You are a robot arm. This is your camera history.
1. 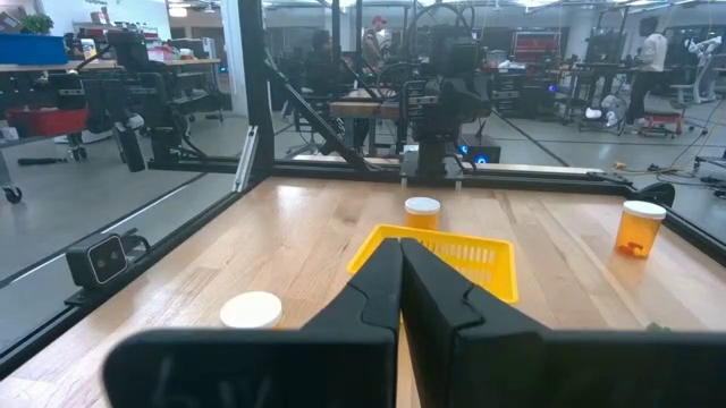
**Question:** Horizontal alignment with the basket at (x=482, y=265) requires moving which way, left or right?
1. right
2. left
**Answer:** 1

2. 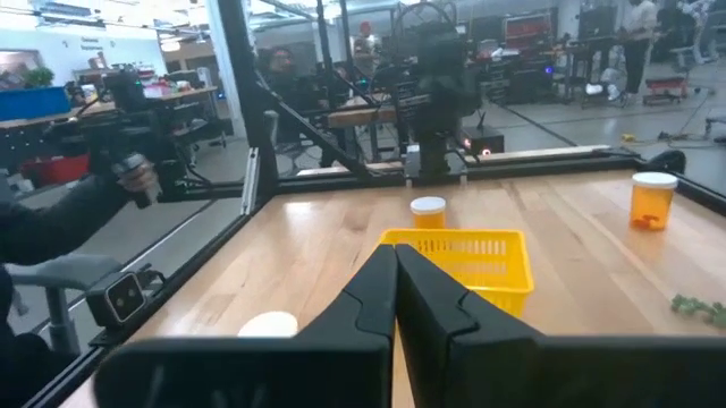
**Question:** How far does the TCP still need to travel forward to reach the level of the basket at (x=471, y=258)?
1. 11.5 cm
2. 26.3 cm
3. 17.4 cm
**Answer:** 2

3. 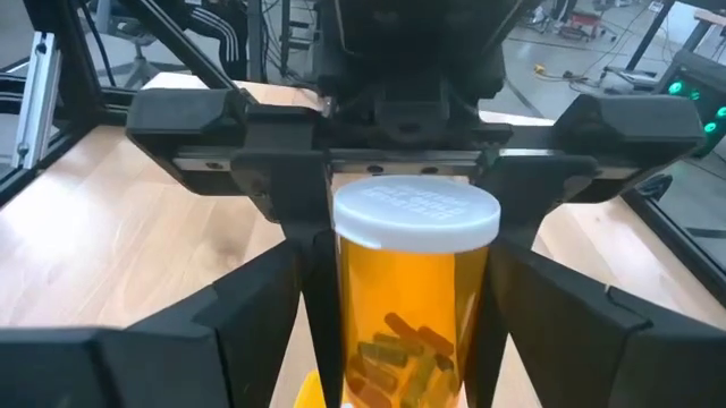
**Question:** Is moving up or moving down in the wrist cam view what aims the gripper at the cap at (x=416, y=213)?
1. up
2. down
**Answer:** 1

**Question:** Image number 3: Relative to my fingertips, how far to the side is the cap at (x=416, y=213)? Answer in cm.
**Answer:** Right 0.3 cm.

